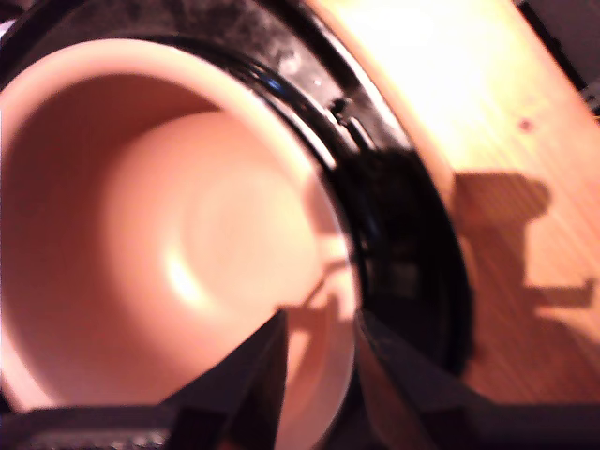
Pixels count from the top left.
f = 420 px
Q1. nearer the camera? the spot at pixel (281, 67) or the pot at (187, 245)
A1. The spot at pixel (281, 67)

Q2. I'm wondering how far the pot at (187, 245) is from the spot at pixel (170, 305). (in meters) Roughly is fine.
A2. 0.03 m

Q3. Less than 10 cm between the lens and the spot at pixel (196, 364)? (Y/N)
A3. N

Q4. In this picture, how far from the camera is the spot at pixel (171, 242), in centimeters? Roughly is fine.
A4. 24 cm

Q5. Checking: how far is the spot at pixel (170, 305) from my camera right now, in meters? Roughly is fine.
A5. 0.24 m

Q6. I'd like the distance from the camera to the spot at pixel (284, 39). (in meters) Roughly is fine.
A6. 0.14 m

